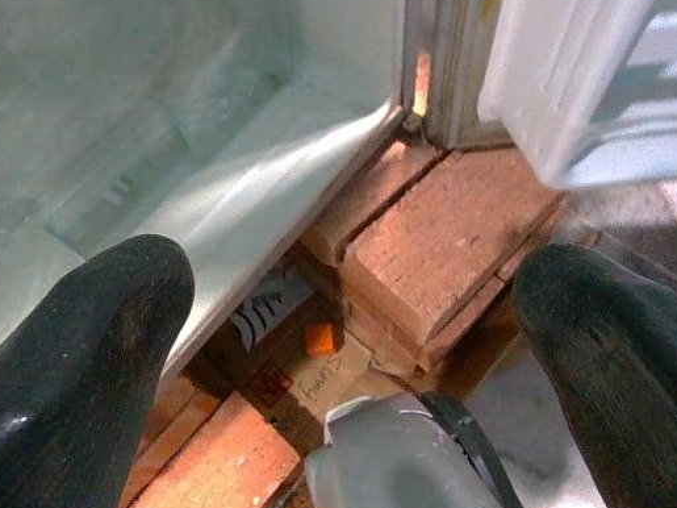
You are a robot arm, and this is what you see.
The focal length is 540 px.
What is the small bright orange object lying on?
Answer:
a brown cardboard-like surface
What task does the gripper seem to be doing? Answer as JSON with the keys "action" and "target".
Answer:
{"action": "reaching down to pick up", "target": "small orange object"}
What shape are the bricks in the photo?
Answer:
The bricks are rectangular blocks.
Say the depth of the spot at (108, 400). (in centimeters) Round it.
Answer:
approx. 7 cm
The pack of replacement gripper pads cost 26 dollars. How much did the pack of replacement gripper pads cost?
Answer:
The pack of replacement gripper pads cost 26 dollars.
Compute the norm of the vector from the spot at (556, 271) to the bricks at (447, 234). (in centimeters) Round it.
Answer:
approx. 37 cm
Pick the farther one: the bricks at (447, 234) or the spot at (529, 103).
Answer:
the bricks at (447, 234)
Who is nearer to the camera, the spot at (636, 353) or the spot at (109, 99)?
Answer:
the spot at (636, 353)
